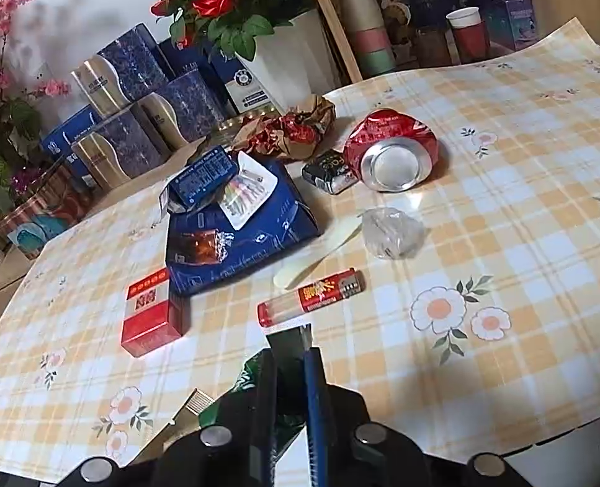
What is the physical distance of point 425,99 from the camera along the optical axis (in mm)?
508

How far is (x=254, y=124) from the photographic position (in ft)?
1.675

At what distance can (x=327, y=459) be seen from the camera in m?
0.070

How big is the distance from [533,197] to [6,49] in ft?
4.489

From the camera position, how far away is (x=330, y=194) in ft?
1.348

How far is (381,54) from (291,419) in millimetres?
648

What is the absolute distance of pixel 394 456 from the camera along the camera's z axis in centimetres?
6.7

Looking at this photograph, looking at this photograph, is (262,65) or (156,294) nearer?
(156,294)

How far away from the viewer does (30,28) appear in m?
0.794

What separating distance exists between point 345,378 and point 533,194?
0.737 feet

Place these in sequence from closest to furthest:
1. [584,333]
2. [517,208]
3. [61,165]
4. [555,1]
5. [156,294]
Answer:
[584,333] → [517,208] → [156,294] → [555,1] → [61,165]

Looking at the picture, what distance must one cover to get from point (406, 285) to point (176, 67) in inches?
31.66

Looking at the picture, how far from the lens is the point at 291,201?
13.71 inches

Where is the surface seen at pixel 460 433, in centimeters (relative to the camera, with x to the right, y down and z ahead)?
(9.0, 10.3, 17.8)

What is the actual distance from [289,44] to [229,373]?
52.9 centimetres

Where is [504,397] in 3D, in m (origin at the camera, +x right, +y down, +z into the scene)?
(0.117, 0.085, 0.182)

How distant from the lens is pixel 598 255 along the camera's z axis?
0.712 feet

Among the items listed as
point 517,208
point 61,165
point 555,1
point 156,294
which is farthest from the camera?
point 61,165

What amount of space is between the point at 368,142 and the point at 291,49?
1.023ft

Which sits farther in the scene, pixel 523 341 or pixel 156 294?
pixel 156 294

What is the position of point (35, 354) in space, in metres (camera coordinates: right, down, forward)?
(-0.365, 0.147, 0.418)

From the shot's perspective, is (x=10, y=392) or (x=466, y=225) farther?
(x=10, y=392)

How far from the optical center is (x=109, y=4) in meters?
0.792
